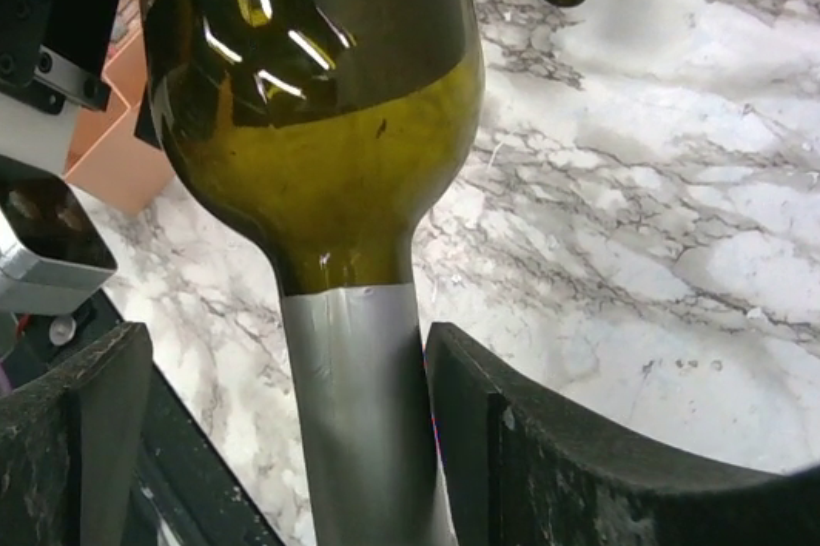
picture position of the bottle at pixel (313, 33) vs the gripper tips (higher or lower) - Higher
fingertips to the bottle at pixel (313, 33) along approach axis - 25 mm
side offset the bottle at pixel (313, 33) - Right by 5 mm
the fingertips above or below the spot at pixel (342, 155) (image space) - Below
